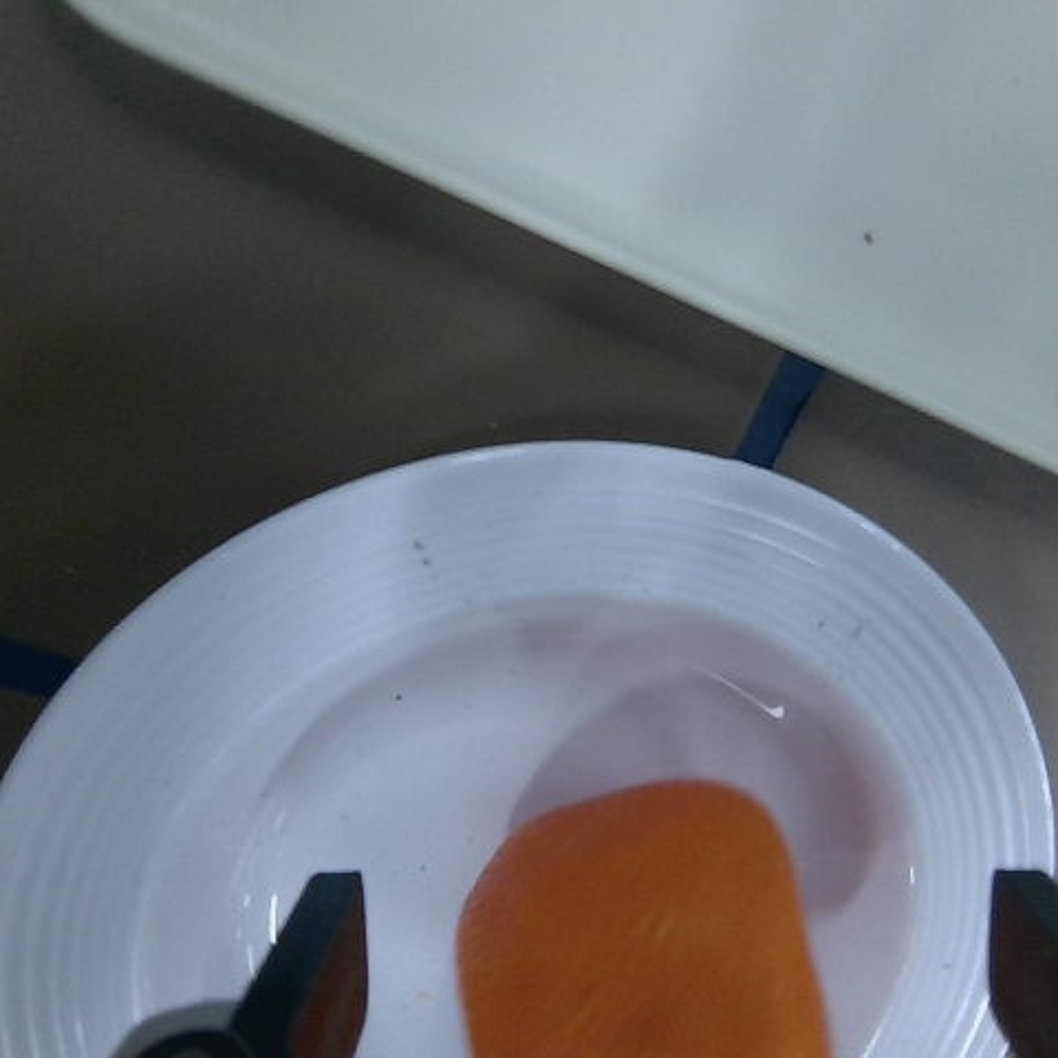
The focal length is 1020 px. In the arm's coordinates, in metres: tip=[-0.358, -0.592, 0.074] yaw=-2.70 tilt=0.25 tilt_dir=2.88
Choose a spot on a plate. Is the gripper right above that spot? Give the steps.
Plate: at (461, 644)
Where the gripper would land: (589, 724)
Offset right in the image ~ -0.028 m
Offset up in the image ~ 0.025 m
Image right, in the arm's axes = (cos(yaw), sin(yaw)) = (cos(-2.70), sin(-2.70)) = (-0.904, -0.427)
Image up, in the arm's axes = (-sin(yaw), cos(yaw)) = (0.427, -0.904)
Move = offset right * image right + offset up * image up = -0.028 * (-0.904, -0.427) + 0.025 * (0.427, -0.904) = (0.036, -0.011) m
New position = tip + move = (-0.358, -0.592) + (0.036, -0.011) = (-0.322, -0.603) m
Length of the move = sqrt(0.036**2 + (-0.011)**2) = 0.038 m
Lined up (within 0.02 m)? 0.038 >= 0.02, so no
